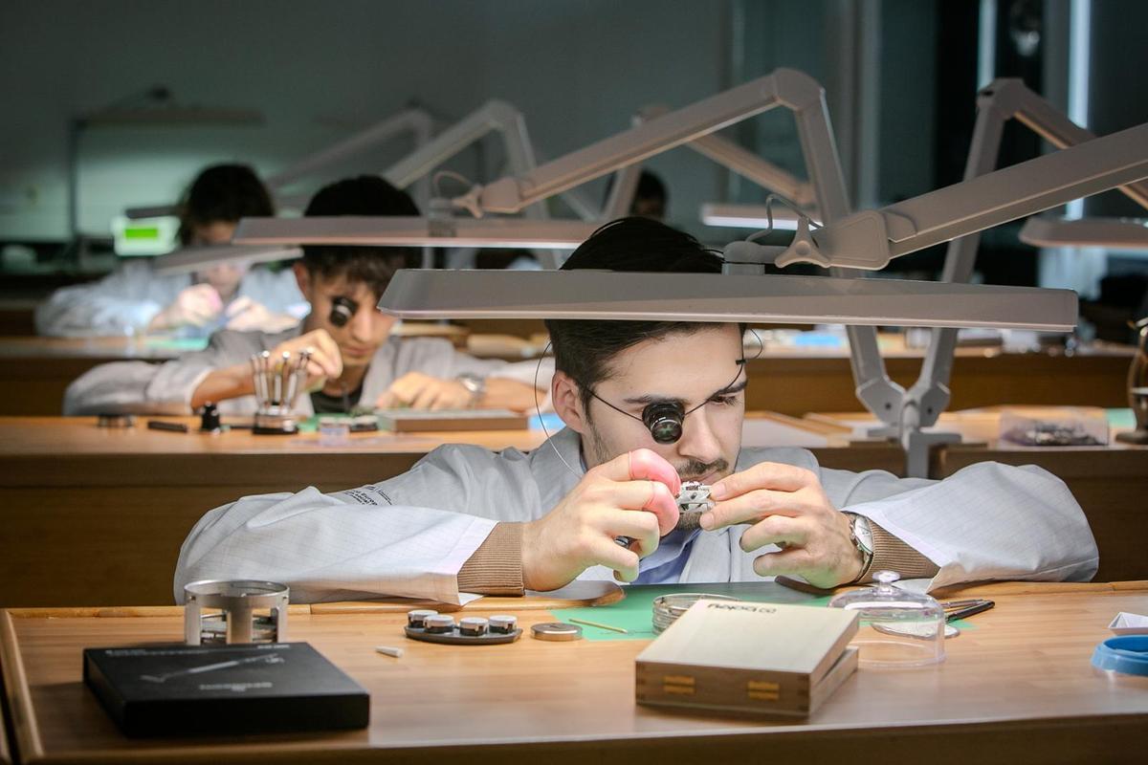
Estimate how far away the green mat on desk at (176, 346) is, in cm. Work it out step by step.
Edge pixels: (145, 343), (206, 345)
True span: about 21.3 cm
Span in the image = sqrt((206 - 145)^2 + (345 - 343)^2) = 61 px
Focal length: about 1470 px
Depth = focal length * true span / span in the image = 1470 * 21.3 / 61 = 513.3 cm
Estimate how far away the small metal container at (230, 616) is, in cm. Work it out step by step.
Edge pixels: (184, 613), (288, 610)
True span: about 10.2 cm
Span in the image = sqrt((288 - 184)^2 + (613 - 610)^2) = 104 px
Depth = focal length * true span / span in the image = 1470 * 10.2 / 104 = 144.2 cm
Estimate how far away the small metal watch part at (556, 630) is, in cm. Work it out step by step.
Edge pixels: (530, 631), (581, 631)
True span: about 5.4 cm
Span in the image = 581 - 530 = 51 px
Depth = focal length * true span / span in the image = 1470 * 5.4 / 51 = 155.6 cm
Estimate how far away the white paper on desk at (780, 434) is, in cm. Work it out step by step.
Edge pixels: (742, 436), (827, 438)
True span: about 18.0 cm
Span in the image = sqrt((827 - 742)^2 + (438 - 436)^2) = 85 px
Depth = focal length * true span / span in the image = 1470 * 18.0 / 85 = 311.3 cm
